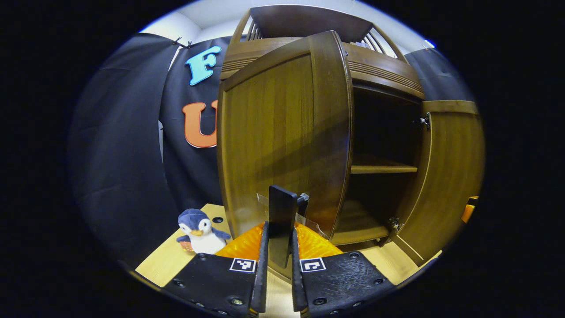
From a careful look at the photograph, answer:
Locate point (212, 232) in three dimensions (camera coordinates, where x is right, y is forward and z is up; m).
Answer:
(-0.216, 0.357, -0.255)

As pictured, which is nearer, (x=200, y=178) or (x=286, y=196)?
(x=286, y=196)

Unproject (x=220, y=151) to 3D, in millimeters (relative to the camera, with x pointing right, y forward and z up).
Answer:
(-136, 295, 26)

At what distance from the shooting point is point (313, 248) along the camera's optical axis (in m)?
0.081

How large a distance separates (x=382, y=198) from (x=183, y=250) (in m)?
0.785

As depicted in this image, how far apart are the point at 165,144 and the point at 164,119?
0.167 m

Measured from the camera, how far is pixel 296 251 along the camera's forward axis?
0.079 metres

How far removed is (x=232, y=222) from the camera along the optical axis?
34.2cm

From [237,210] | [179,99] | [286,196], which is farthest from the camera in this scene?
[179,99]

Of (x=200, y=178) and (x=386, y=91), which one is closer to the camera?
(x=386, y=91)

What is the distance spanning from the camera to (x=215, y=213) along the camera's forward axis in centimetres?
65.3

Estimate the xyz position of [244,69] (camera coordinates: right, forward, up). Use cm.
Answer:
(-6.5, 19.8, 18.9)

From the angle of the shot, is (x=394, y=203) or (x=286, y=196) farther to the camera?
(x=394, y=203)

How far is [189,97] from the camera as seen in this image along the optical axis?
0.600m

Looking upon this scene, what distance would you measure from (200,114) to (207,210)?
0.610m

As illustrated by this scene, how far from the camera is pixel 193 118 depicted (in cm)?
63.7

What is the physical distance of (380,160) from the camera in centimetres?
35.1

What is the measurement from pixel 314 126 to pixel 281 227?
12.0cm

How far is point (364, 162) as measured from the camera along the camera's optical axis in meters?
0.336

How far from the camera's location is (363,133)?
0.505m

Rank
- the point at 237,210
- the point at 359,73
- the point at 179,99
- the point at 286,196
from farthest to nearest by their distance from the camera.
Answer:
the point at 179,99, the point at 237,210, the point at 359,73, the point at 286,196

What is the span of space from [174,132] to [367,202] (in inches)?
43.70

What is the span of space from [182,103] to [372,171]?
920mm
